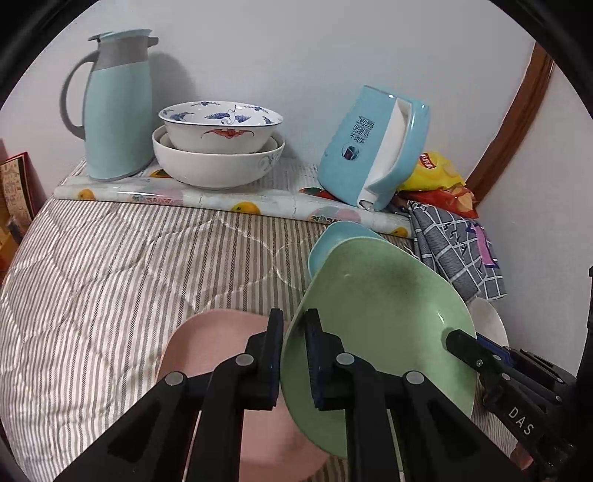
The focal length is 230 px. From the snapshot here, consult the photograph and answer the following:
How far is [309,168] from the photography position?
1.398 feet

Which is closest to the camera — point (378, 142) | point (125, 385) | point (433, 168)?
point (125, 385)

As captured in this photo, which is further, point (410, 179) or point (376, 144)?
point (410, 179)

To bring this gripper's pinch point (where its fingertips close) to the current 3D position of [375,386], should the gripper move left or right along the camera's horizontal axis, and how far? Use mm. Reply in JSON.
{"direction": "right", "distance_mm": 26}

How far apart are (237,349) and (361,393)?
0.486 feet

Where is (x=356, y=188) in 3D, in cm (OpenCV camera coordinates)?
(9.9, -11.0, 33.6)

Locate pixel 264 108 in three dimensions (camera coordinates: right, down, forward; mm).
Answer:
(-48, -251, 320)

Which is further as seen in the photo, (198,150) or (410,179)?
(410,179)

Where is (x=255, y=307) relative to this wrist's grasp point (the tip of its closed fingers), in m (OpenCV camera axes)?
(-0.037, 0.014, 0.091)

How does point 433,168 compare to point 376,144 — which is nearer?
point 376,144

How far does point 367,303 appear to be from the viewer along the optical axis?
16.2cm

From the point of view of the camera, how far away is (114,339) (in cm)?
15.4

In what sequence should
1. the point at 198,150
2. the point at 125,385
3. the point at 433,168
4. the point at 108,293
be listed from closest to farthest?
1. the point at 125,385
2. the point at 108,293
3. the point at 198,150
4. the point at 433,168

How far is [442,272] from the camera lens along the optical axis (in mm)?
296

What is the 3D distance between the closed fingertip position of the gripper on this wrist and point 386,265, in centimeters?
8.7

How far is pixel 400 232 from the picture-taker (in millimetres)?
349

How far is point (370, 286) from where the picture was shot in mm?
168

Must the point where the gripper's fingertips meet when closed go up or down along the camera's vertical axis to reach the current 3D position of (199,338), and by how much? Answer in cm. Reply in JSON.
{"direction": "down", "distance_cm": 3.3}

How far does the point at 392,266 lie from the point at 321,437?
132 millimetres

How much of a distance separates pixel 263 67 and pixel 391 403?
0.445m

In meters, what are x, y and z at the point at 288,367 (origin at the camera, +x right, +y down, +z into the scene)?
(-0.002, 0.055, 0.104)

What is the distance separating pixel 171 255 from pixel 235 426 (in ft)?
0.723

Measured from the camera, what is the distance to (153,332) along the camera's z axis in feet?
0.570

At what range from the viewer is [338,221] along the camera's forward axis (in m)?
0.314

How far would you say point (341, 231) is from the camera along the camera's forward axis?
0.298 meters

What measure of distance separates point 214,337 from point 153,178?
254 millimetres

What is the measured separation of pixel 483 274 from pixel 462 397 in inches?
13.95
